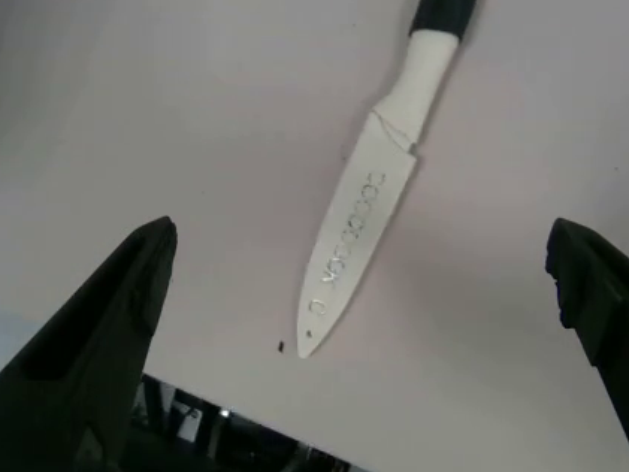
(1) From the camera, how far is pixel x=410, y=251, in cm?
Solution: Depth: 21.8 cm.
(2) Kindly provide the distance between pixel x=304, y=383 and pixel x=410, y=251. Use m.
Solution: Around 0.082 m, point to point.
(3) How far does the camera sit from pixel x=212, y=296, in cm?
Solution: That's 23.9 cm.
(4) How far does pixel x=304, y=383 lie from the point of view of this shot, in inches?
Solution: About 9.2 in.
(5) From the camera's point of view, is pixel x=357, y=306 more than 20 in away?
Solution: no
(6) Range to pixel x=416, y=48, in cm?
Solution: It's roughly 19.8 cm from the lens.
